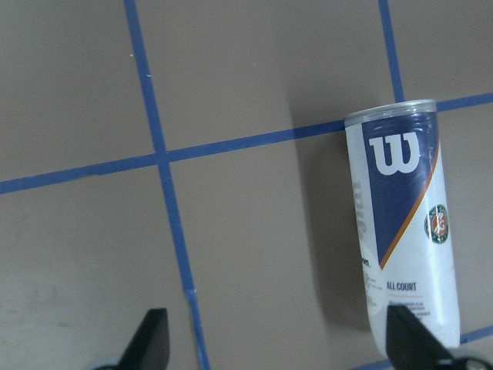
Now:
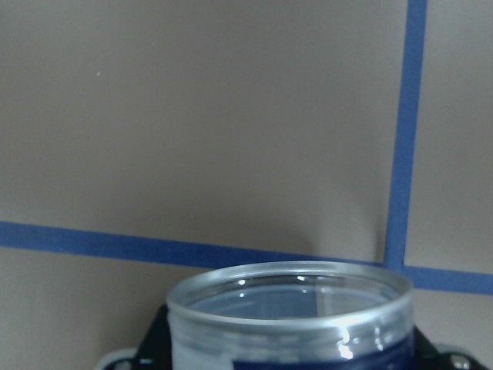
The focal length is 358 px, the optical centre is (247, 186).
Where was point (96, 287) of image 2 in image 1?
[282, 155]
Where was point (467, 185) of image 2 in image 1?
[423, 64]
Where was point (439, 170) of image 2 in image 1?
[409, 61]
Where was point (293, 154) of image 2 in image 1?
[344, 73]
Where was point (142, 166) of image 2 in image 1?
[283, 99]
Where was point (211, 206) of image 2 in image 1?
[317, 107]
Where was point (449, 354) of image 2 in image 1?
on the gripper
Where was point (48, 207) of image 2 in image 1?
[252, 128]
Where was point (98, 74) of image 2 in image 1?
[252, 64]
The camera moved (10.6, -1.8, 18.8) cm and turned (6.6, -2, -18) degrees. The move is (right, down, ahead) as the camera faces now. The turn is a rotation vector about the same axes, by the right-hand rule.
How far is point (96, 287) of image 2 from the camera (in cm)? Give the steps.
Same point in image 1: (282, 155)
Lens distortion: small
Without the rotation = (282, 155) rotated by (-6.6, 2, 18) degrees = (296, 210)
Parallax in x = 296 - 96 = 200 px
Pixels from centre = 296 - 247 = 49 px
Depth = (focal length * move right - pixels from centre * move ahead) / parallax = (358 * 10.6 - 49 * 18.8) / 200 = (3794.8 - 921.2) / 200 = 2873.6 / 200 = 14.4 cm
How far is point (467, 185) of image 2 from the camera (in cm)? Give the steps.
Same point in image 1: (423, 64)
Lens distortion: small
Without the rotation = (423, 64) rotated by (-6.6, 2, 18) degrees = (457, 167)
Parallax in y = 167 - 185 = -18 px
Pixels from centre = 167 - 186 = -19 px
Depth = (focal length * move down - pixels from centre * move ahead) / parallax = (358 * (-1.8) - (-19) * 18.8) / (-18) = (-644.4 - (-357.2)) / (-18) = -287.2 / (-18) = 16.0 cm
